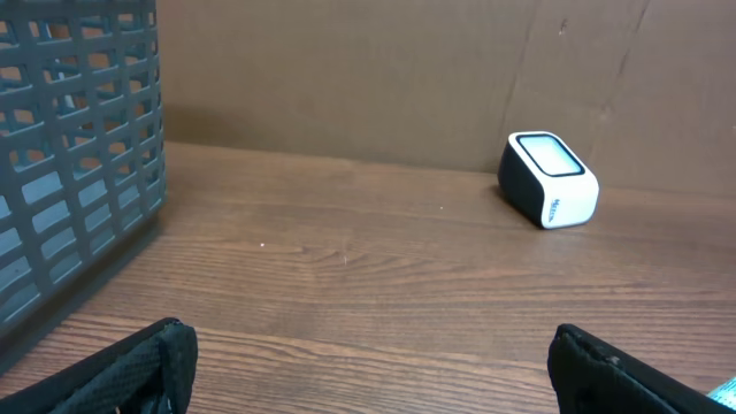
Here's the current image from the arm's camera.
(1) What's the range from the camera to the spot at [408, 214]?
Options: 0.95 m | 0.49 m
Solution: 0.49 m
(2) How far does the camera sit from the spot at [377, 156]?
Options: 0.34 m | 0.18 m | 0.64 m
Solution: 0.64 m
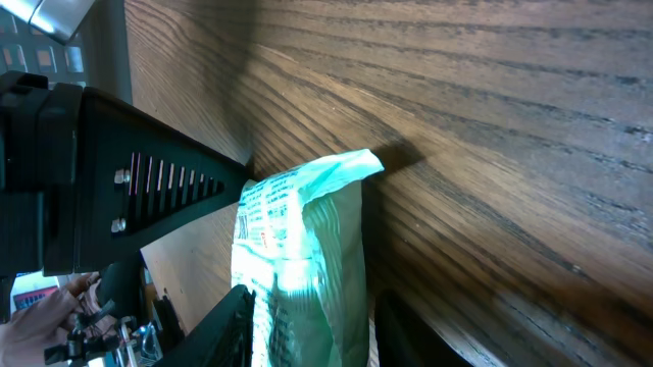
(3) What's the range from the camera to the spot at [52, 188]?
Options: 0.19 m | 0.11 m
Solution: 0.11 m
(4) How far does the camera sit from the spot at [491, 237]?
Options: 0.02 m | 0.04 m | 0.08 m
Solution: 0.08 m
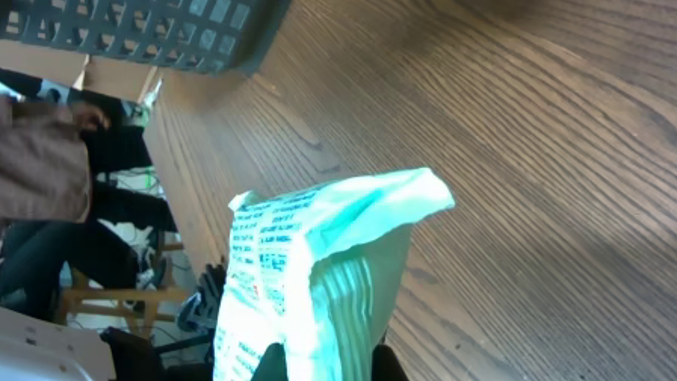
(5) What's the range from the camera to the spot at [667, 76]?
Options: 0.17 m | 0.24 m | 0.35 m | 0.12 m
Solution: 0.24 m
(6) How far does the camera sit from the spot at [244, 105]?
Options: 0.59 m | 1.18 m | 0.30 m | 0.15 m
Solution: 0.59 m
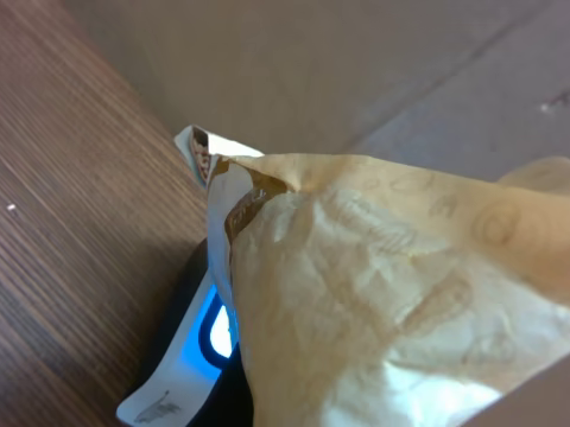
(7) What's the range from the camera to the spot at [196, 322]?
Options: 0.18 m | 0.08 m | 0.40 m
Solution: 0.18 m
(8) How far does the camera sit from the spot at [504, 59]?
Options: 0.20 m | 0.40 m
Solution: 0.20 m
